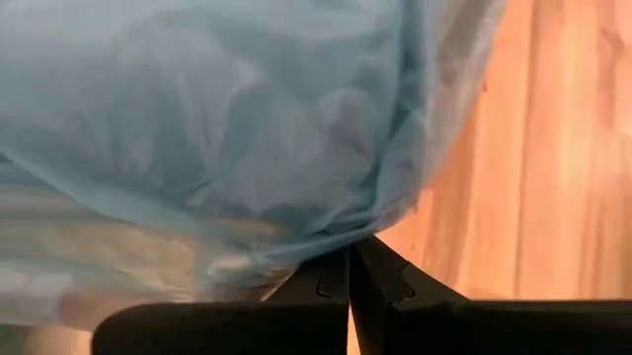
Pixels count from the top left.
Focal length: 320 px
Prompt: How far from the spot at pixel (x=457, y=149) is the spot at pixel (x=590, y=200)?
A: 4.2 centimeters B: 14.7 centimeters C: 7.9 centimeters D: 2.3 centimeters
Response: B

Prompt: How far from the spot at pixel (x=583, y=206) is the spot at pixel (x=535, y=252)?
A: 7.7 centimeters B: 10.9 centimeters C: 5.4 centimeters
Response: A

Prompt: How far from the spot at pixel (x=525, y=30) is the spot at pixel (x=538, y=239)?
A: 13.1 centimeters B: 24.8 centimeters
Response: B

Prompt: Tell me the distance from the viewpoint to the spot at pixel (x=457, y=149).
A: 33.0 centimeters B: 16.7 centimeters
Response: A

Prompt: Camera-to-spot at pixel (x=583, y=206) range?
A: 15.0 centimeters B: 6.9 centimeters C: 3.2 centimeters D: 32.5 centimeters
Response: D

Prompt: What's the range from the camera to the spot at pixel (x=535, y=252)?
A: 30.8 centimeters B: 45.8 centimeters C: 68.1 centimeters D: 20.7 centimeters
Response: A

